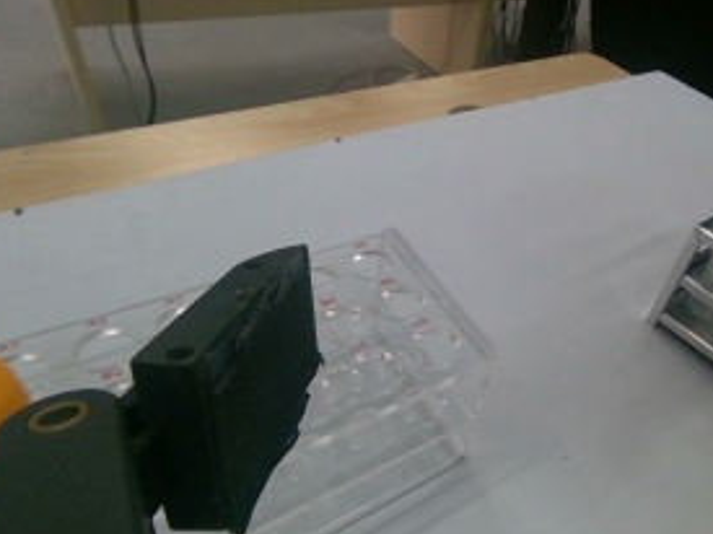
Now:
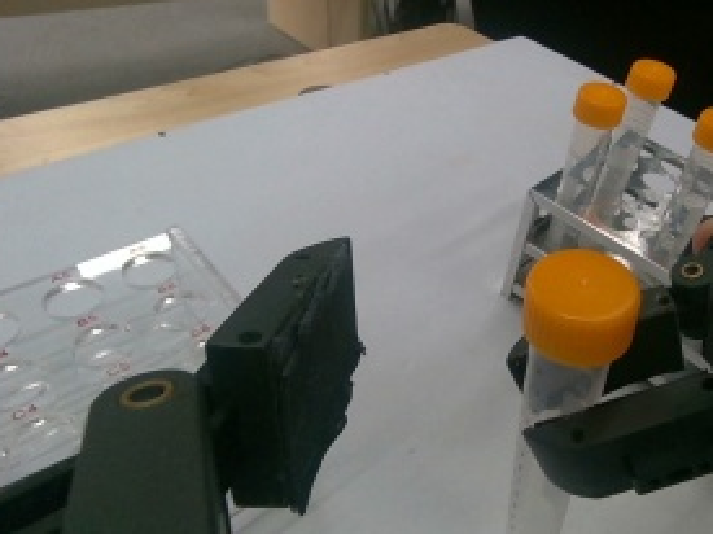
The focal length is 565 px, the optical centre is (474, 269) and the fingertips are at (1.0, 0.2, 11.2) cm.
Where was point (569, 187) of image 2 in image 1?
out of view
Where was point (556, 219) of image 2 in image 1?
out of view
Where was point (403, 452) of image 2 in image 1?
[556, 458]
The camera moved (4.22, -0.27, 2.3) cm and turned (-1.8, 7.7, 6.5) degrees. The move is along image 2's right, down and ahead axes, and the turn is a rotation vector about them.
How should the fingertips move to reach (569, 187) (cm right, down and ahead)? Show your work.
Same point in image 1: out of view, so can't triangulate
Depth ≈ 26.4 cm
Right of the camera = (x - centre x) · depth / focal length = (569 - 474) · 26.4 / 565 = 4.4 cm
Down from the camera = (y - centre y) · depth / focal length = (187 - 269) · 26.4 / 565 = -3.8 cm
Offset = (right, down, depth) - fingertips = (4.4, -3.8, 26.4) - (1.0, 0.2, 11.2) = (3.4, -4.0, 15.2) cm
Would closing now pinch that exact spot? no
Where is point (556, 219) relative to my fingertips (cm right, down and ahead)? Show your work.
Same point in image 1: out of view, so can't triangulate
Depth ≈ 27.8 cm
Right of the camera = (x - centre x) · depth / focal length = (556 - 474) · 27.8 / 565 = 4.0 cm
Down from the camera = (y - centre y) · depth / focal length = (219 - 269) · 27.8 / 565 = -2.5 cm
Offset = (right, down, depth) - fingertips = (4.0, -2.5, 27.8) - (1.0, 0.2, 11.2) = (3.0, -2.7, 16.6) cm
Would closing now pinch that exact spot? no
